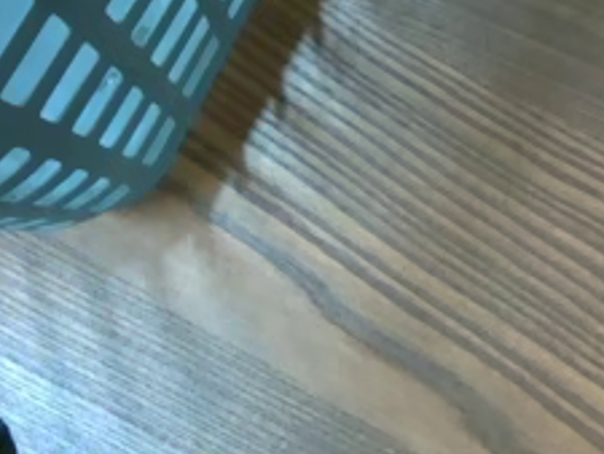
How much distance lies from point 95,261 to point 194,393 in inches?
2.86

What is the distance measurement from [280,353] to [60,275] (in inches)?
4.07

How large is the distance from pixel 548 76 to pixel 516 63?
0.051ft

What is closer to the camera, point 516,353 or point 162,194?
point 516,353

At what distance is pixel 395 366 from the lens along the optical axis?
37.0cm

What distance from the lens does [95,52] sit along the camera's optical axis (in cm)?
25.8

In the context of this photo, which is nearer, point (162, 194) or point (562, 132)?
point (562, 132)

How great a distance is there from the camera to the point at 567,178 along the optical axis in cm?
36.5

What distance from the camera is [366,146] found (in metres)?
0.385

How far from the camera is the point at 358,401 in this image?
37.1 centimetres

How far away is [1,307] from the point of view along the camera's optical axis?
1.334 feet

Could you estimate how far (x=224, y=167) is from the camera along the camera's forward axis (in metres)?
0.396

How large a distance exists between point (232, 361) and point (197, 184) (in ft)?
0.258

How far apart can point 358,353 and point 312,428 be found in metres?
0.036

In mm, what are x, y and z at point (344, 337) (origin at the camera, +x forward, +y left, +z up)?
(375, -20, -46)

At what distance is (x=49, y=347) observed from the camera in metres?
0.400

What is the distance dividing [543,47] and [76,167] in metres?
0.206

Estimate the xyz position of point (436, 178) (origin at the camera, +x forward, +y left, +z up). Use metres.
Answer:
(0.377, -0.059, 0.021)

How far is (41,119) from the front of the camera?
0.828ft

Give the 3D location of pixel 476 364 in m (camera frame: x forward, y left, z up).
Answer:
(0.363, -0.074, -0.057)
